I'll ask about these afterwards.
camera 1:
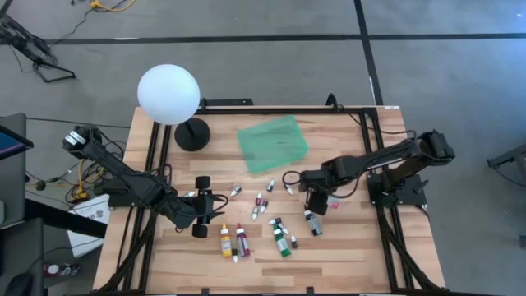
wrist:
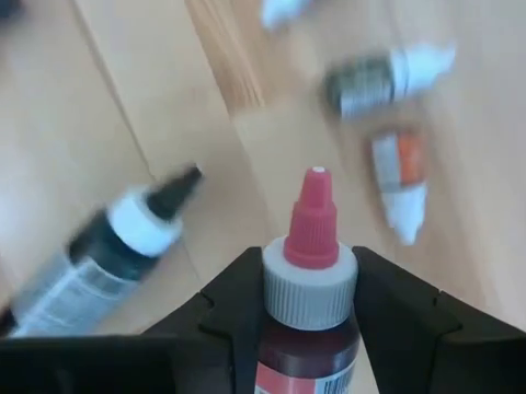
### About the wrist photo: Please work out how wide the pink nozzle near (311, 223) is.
1.1 centimetres

